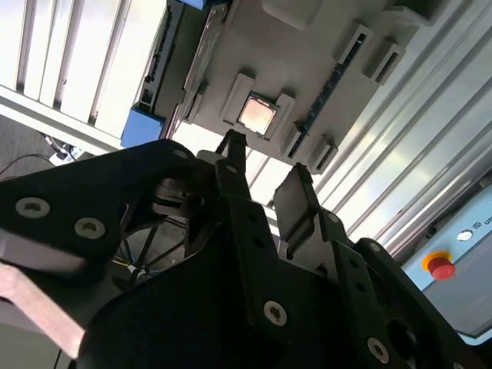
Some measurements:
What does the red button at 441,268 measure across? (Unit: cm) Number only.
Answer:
3.1
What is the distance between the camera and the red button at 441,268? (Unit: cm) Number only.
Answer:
37.9
